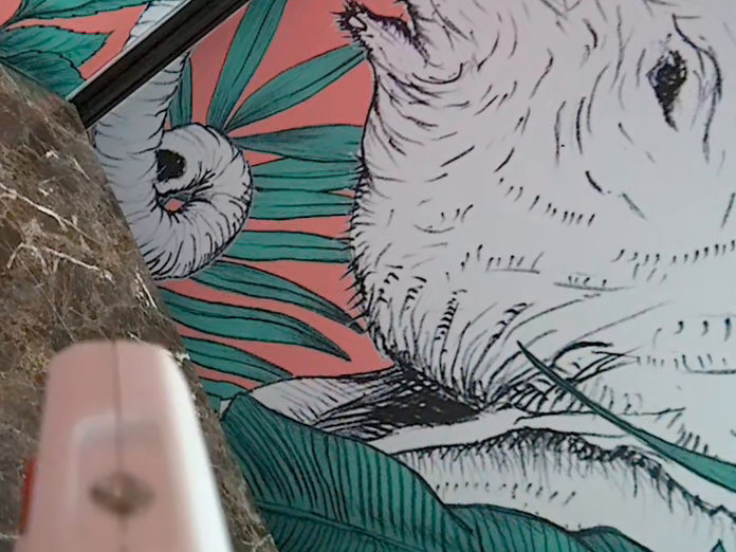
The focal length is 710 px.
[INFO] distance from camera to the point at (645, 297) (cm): 72.9
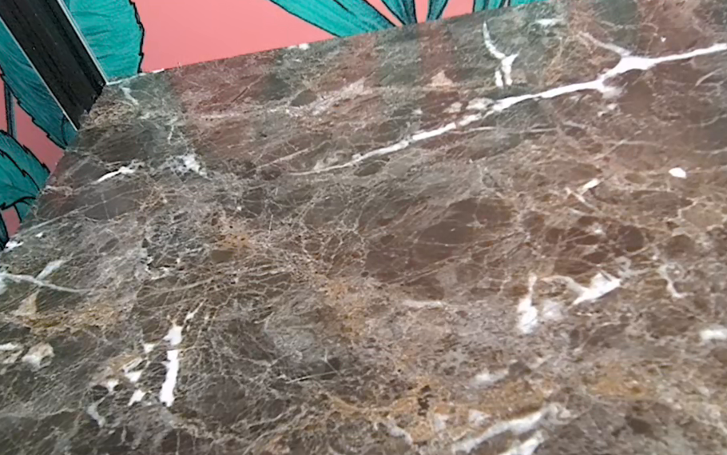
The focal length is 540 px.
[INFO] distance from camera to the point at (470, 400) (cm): 18.8
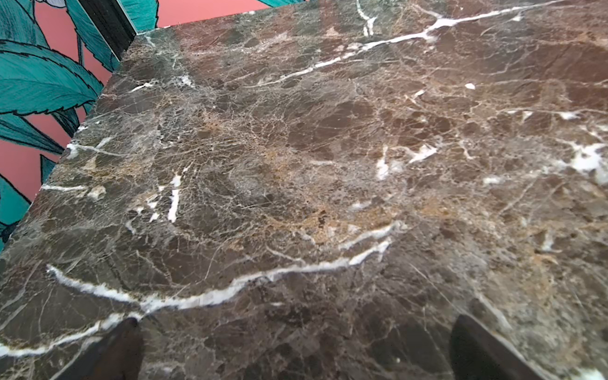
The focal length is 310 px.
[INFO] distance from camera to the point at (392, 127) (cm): 22.9
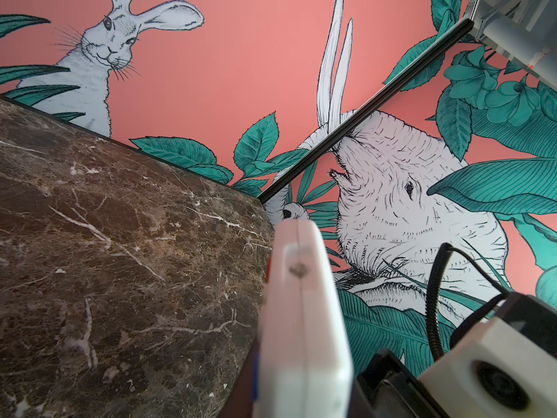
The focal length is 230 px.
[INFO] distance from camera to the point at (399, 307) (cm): 73.6
